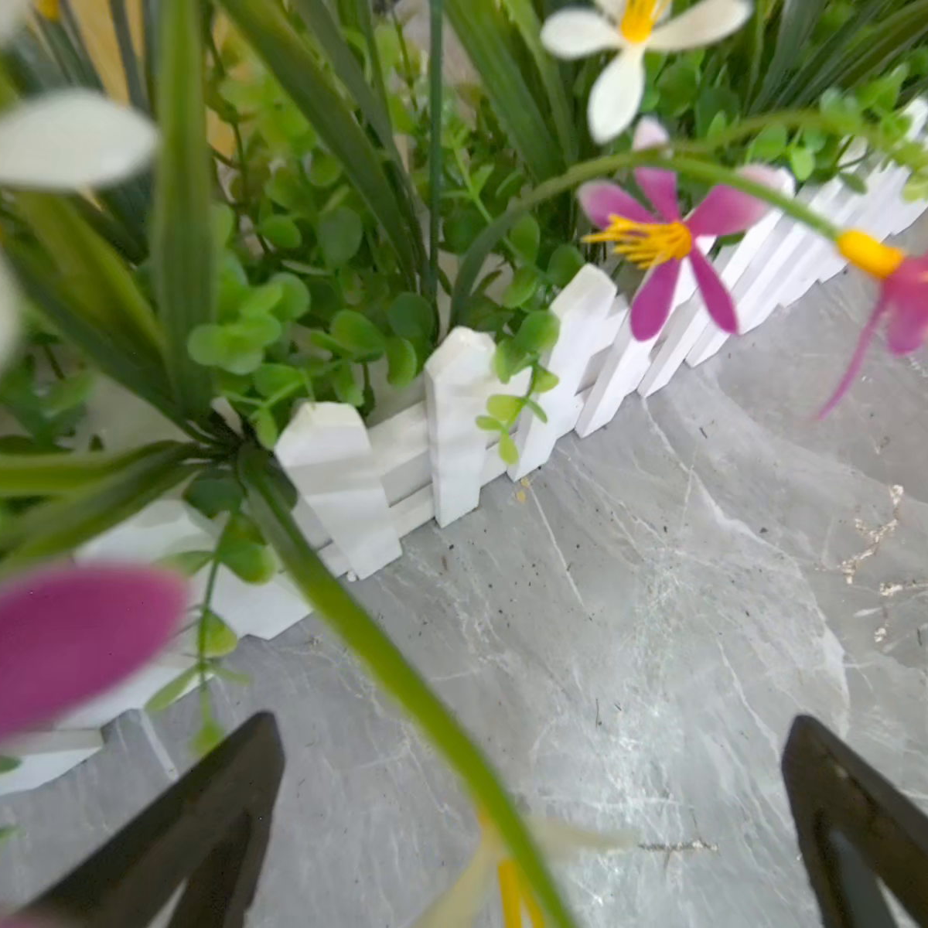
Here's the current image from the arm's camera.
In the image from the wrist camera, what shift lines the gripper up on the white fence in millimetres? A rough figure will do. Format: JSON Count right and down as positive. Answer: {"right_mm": -49, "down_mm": -4}
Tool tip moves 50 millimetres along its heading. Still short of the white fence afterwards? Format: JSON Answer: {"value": true}
